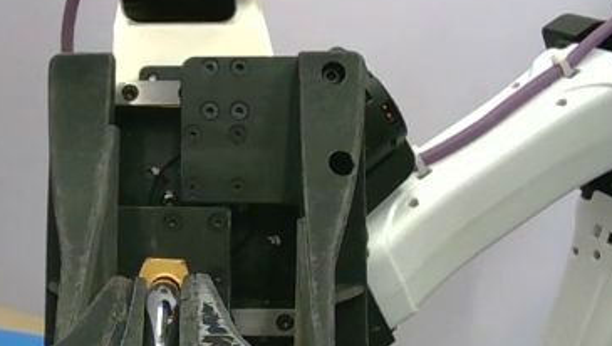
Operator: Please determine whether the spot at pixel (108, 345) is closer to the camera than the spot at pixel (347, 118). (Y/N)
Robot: Y
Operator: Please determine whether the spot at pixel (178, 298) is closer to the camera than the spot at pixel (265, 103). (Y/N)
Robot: Y
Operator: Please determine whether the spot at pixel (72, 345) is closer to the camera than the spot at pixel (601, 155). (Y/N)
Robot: Y
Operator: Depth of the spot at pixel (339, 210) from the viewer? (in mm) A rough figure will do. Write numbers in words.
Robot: Two hundred five millimetres
